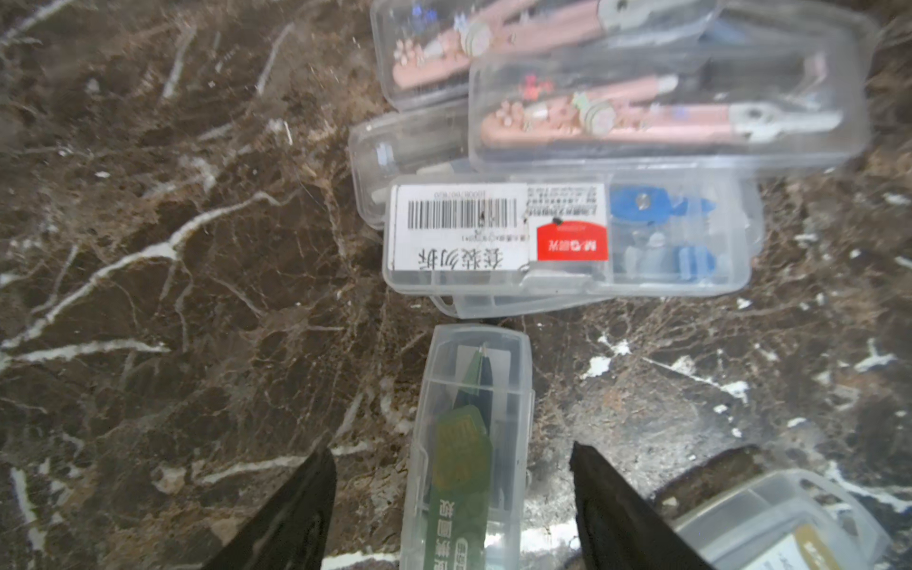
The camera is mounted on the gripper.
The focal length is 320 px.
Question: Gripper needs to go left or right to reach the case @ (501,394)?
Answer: right

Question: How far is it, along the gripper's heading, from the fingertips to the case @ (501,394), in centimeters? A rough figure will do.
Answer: approx. 4 centimetres

